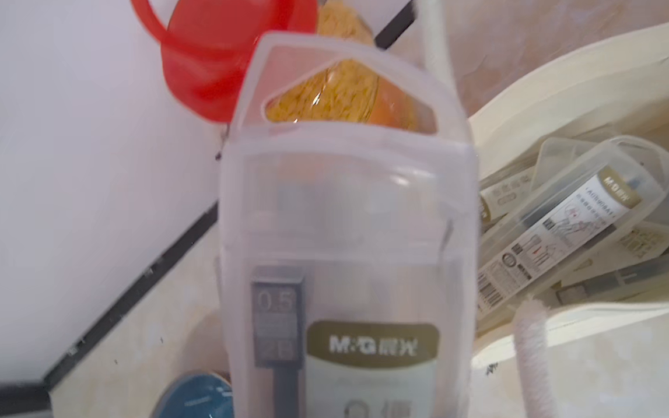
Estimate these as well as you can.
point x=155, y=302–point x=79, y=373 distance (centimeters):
15.8
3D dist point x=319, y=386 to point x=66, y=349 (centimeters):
65.0
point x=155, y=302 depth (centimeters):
48.3
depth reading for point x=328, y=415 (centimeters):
7.0
